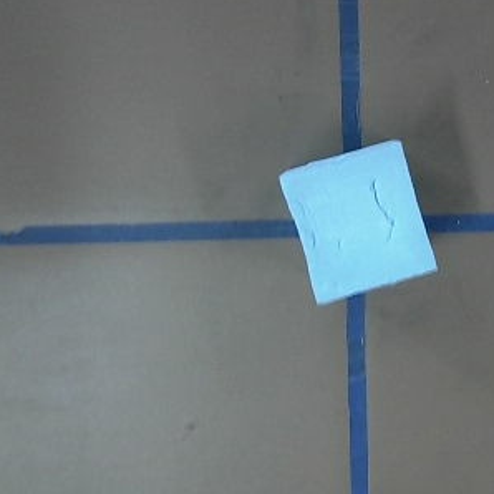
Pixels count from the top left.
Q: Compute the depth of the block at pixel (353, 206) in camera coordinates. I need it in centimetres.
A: The camera is separated from the block at pixel (353, 206) by 34.9 cm.
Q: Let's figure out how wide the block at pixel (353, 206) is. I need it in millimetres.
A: Side to side, the width of the block at pixel (353, 206) is about 55 mm.
